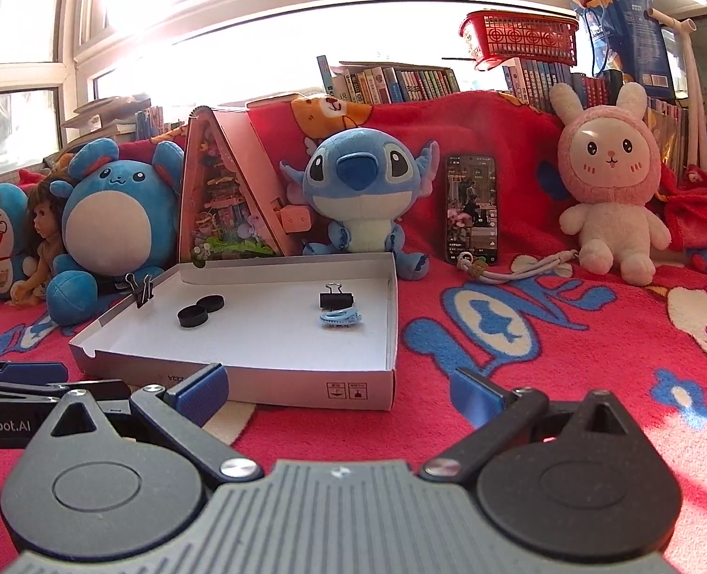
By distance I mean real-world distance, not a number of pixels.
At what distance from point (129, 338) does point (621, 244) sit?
2.044 feet

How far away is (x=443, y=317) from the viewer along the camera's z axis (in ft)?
1.10

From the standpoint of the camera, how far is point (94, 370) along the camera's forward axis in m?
0.26

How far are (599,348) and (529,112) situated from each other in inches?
14.78

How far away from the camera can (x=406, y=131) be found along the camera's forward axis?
1.599 feet

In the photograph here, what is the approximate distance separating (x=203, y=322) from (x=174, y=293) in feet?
0.37

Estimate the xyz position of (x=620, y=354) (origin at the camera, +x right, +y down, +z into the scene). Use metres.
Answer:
(0.241, 0.061, 0.244)

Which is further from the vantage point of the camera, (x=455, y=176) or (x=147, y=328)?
(x=455, y=176)

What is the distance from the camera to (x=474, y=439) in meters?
0.07

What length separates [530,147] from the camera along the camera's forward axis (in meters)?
0.47

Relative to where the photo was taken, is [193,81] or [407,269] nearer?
[407,269]

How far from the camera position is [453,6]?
0.54m

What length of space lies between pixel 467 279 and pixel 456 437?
9.89 inches

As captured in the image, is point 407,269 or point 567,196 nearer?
point 407,269

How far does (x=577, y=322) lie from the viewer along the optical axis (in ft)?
0.98

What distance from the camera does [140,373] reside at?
9.72 inches

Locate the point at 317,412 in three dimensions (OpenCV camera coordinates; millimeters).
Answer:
(-25, 88, 235)

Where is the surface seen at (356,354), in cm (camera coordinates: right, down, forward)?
(0.3, 5.7, 29.6)

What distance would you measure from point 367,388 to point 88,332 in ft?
0.94

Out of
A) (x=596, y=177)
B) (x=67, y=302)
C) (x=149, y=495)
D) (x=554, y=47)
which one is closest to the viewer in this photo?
(x=149, y=495)

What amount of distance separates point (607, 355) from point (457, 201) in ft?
1.01

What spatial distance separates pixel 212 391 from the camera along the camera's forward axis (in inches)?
4.25

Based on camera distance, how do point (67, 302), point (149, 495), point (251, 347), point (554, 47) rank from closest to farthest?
point (149, 495) → point (251, 347) → point (67, 302) → point (554, 47)
